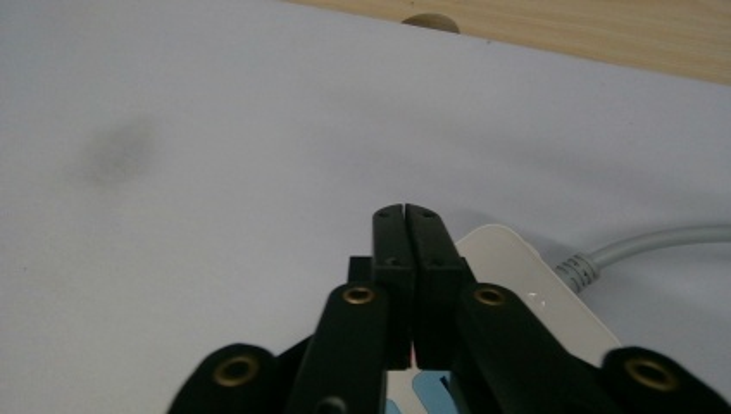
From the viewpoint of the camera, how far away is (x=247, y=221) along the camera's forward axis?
0.680 ft

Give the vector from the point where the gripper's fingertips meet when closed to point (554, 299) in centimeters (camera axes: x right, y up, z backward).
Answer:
(6.1, -2.7, -2.4)

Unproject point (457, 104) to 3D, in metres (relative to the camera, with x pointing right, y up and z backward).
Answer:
(0.052, 0.057, -0.210)

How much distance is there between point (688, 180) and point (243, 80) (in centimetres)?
25.5

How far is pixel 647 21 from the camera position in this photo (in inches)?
9.22

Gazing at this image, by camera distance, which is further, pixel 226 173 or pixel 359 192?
pixel 226 173

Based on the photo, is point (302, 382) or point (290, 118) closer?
point (302, 382)

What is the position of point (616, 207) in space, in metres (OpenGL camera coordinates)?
(0.114, -0.001, -0.169)

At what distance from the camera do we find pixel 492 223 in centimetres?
17.7

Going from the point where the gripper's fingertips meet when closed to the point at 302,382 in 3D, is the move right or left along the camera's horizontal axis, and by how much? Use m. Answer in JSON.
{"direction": "left", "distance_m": 0.018}

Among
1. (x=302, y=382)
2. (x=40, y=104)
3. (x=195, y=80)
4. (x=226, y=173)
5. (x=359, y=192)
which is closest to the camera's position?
(x=302, y=382)

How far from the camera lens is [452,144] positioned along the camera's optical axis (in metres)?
0.200

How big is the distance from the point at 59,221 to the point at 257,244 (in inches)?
5.66

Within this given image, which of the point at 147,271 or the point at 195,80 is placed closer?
the point at 147,271

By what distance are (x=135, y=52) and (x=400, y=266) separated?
0.317 m

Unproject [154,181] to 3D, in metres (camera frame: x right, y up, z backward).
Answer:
(-0.132, 0.015, -0.234)

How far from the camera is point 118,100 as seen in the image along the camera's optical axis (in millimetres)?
275

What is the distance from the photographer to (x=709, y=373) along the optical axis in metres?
0.139

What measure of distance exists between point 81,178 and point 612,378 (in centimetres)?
30.2

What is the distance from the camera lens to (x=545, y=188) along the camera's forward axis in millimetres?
179

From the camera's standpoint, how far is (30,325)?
0.210 meters

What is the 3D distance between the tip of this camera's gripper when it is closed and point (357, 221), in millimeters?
81

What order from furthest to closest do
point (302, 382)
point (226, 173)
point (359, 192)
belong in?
point (226, 173) > point (359, 192) > point (302, 382)

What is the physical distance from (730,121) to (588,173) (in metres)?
0.068

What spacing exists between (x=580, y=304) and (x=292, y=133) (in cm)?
17.2

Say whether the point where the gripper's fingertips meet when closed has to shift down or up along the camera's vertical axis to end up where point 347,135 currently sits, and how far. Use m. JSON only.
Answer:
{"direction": "up", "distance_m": 0.048}

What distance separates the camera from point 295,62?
0.251 m
